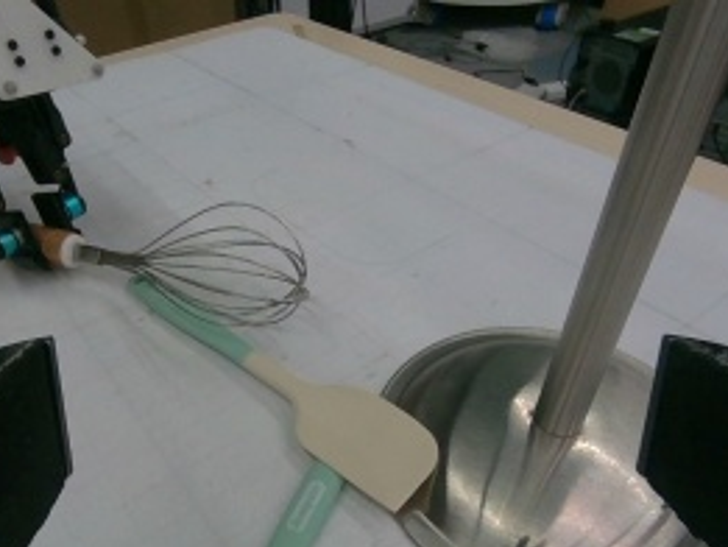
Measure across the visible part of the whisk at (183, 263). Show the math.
Physical span ≈ 15.0 cm
Edges: (51, 263), (305, 263)
Span in the image = 305 - 51 = 254 px
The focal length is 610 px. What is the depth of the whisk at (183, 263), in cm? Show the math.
Distance from the camera = focal length · physical span / span in the image = 610 · 15.0 / 254 = 36.0 cm
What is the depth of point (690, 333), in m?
0.298
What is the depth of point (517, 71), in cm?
221.5
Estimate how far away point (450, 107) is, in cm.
51.8
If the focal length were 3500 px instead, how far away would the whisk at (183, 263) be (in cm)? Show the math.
Distance from the camera = focal length · physical span / span in the image = 3500 · 15.0 / 254 = 206.7 cm
